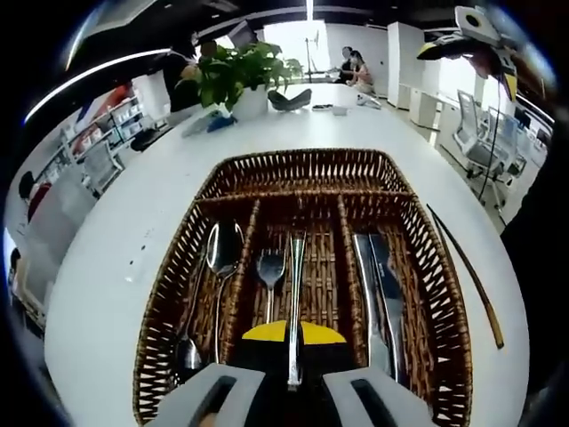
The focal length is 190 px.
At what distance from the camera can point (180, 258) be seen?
16.6 centimetres

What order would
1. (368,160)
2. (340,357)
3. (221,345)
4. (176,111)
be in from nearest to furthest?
(340,357) < (221,345) < (368,160) < (176,111)

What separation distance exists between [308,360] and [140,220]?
0.384 m

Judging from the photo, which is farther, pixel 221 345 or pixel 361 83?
pixel 361 83

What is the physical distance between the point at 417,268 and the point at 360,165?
16.5 centimetres

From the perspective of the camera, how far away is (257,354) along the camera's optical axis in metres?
0.067

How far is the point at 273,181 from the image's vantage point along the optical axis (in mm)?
279

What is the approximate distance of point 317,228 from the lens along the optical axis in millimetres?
206

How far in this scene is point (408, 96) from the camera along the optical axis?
2.843 meters

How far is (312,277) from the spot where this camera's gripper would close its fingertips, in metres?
0.051

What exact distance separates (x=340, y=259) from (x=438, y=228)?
0.161 metres

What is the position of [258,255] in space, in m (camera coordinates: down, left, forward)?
(0.025, 0.034, 0.173)

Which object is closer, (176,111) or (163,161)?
(163,161)

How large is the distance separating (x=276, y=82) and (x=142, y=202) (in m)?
0.559

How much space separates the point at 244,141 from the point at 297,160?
0.249 m

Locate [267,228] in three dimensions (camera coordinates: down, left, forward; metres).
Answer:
(-0.001, 0.030, 0.206)

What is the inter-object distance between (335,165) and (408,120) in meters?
3.692

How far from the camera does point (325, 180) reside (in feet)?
0.883

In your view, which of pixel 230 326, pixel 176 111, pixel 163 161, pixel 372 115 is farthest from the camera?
pixel 176 111

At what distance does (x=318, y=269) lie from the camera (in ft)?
0.578

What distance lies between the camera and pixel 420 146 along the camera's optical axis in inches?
14.04

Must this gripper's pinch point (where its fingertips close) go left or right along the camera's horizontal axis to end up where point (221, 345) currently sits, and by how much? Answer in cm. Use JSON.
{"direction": "left", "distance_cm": 6.1}

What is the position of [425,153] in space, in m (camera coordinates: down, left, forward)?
(-0.177, -0.305, 0.331)

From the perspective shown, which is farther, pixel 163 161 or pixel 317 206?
pixel 163 161

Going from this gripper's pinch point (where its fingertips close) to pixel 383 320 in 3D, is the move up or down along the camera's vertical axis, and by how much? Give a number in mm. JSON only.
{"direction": "down", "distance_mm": 28}

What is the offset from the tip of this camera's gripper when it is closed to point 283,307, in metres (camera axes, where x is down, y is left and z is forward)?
(0.018, 0.007, 0.029)

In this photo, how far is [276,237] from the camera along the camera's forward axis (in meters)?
0.203
